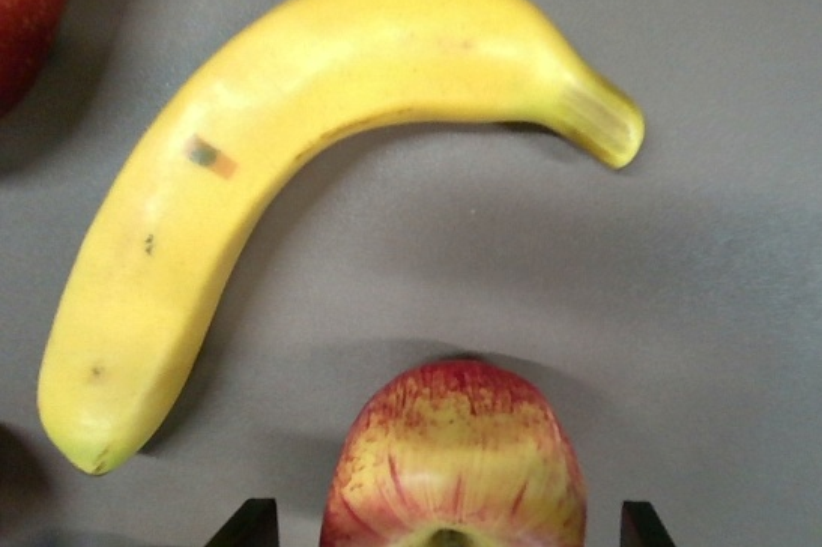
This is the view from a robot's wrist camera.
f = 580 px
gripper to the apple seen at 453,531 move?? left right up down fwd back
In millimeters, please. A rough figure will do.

Should be 3 mm to the right, 13 mm up and 26 mm back.

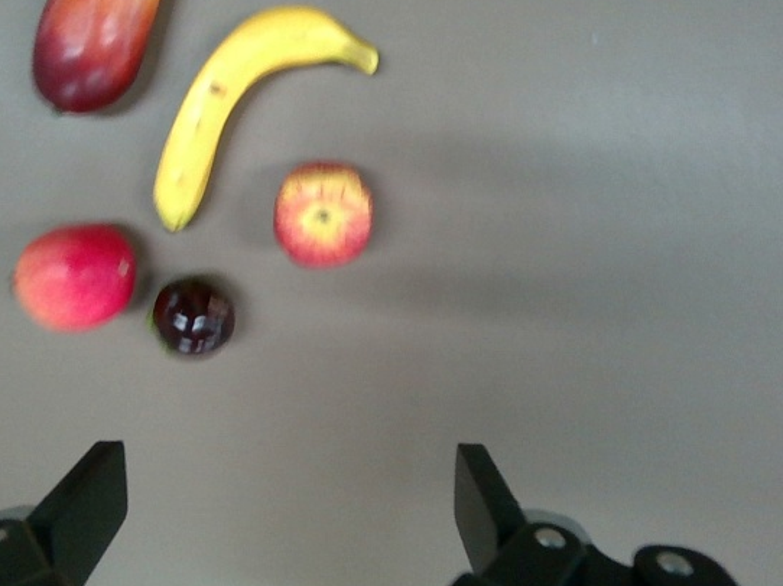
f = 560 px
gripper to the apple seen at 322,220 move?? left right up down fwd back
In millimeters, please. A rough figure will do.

Should be 8 mm to the right, 71 mm up and 205 mm forward.

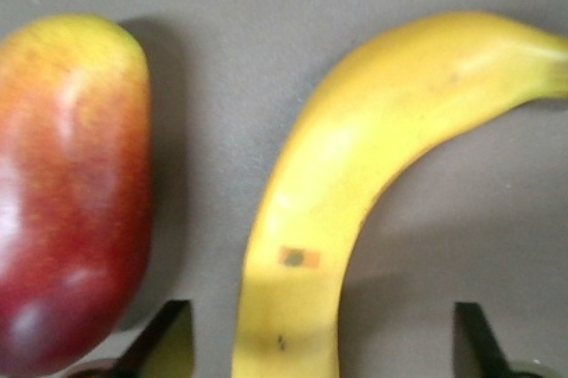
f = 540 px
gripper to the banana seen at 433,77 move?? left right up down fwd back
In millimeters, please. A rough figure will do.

Should be 31 mm to the right, 79 mm up and 10 mm back.

